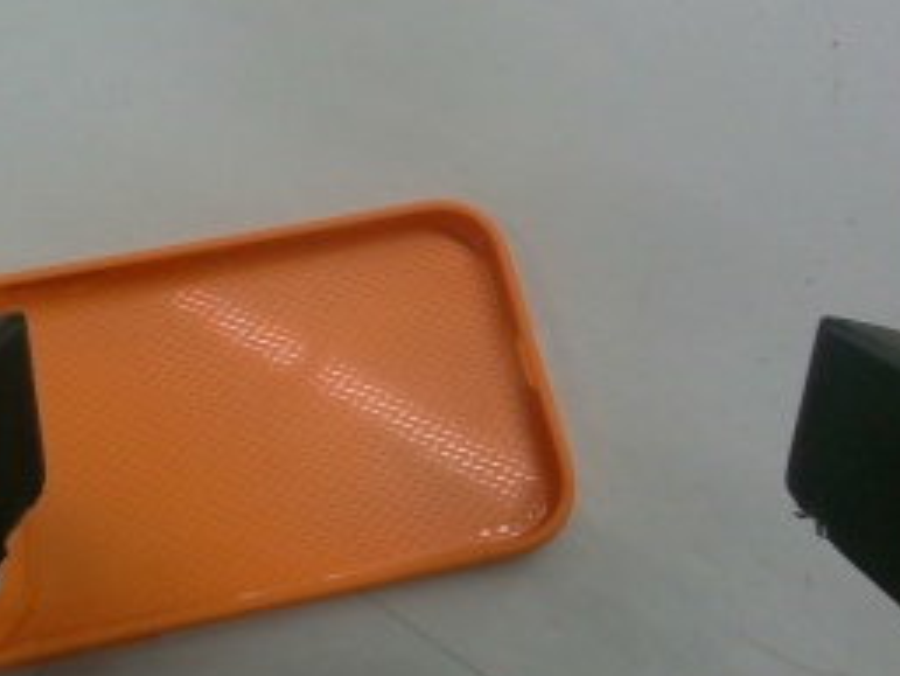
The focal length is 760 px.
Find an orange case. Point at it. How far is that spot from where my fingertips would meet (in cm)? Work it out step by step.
Where the fingertips would meet: at (402, 345), depth ≈ 11.2 cm
Orange case: at (302, 443), depth ≈ 15.8 cm
Ahead = object depth - fingertip depth = 15.8 - 11.2 = 4.6 cm
Right of the fingertips ≈ -1.7 cm
Down from the fingertips ≈ 2.3 cm
Straight-line distance = √(ahead² + right² + down²) = √(4.6² + (-1.7)² + 2.3²) = 5.4 cm
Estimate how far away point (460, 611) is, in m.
0.149
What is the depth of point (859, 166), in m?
0.182
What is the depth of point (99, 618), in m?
0.147
